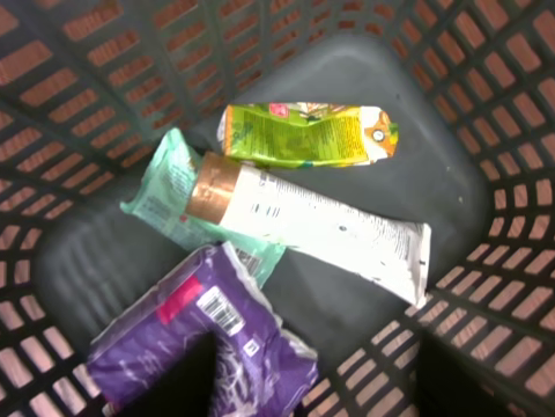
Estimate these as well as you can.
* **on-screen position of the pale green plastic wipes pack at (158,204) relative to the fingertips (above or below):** above
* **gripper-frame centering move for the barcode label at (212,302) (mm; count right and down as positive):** -64, 90
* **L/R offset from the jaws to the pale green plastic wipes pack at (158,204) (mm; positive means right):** -123
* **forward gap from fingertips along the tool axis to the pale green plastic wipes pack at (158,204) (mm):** 205
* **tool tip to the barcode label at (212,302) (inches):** 7
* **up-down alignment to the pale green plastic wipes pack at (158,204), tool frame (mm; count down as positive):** 58
